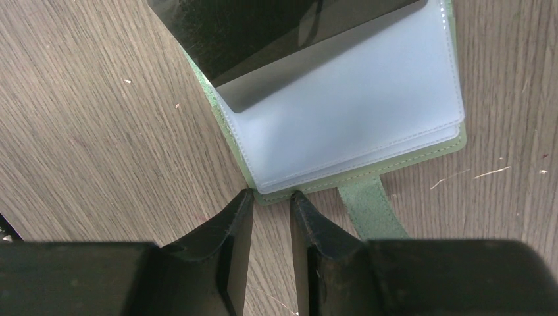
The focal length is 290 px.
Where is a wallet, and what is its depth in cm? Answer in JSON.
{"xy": [353, 113], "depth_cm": 12.0}
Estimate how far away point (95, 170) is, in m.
0.147
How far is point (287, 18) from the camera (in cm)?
9.9
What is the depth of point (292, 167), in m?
0.132
